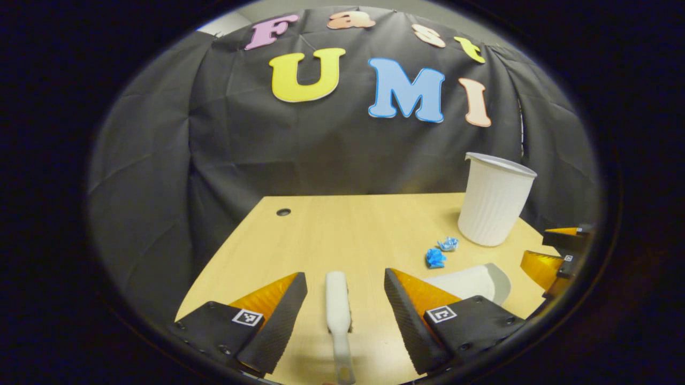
**Question:** Check whether the distance from the camera to the spot at pixel (274, 123) is below 37 cm. (yes/no)
**Answer:** No.

**Question:** If I drew a straight line from the spot at pixel (256, 80) to the spot at pixel (240, 80), how long would it be? Report lengths in centimetres. Just the number.
**Answer:** 8.5

**Question:** Give me the depth of the spot at pixel (256, 80). Report lengths in centimetres. Just the number.
**Answer:** 47.6

**Question:** Need depth of the spot at pixel (366, 175) from the camera. Report lengths in centimetres. Just the number.
**Answer:** 68.7

**Question:** Do you think the spot at pixel (474, 262) or the spot at pixel (277, 141) is closer to the camera?
**Answer:** spot at pixel (474, 262)

**Question:** Is it more than 130 cm from the camera to the spot at pixel (385, 98)? (yes/no)
**Answer:** No.

**Question:** So how far away from us is the spot at pixel (240, 80) in this picture? Report lengths in centimetres. Just the number.
**Answer:** 46.3

